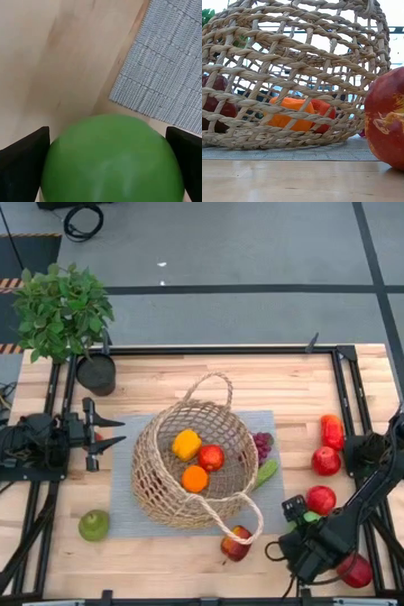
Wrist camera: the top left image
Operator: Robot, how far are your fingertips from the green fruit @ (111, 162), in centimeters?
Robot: 3.8 cm
